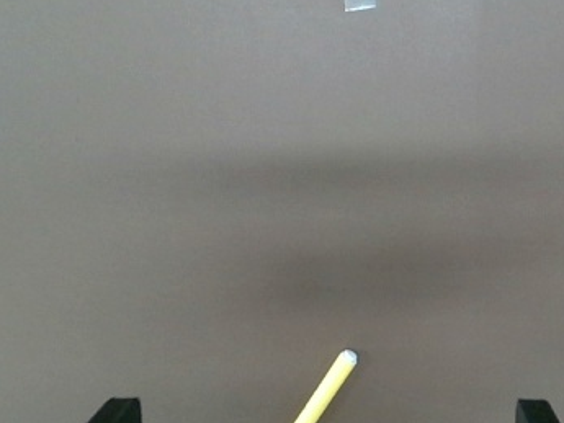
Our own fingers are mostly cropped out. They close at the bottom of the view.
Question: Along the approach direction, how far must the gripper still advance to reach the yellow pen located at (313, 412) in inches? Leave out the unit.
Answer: 14.3

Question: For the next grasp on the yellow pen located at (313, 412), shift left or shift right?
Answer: left

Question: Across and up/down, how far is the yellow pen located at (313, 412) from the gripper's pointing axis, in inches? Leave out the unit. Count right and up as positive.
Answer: [-1.5, -6.8]

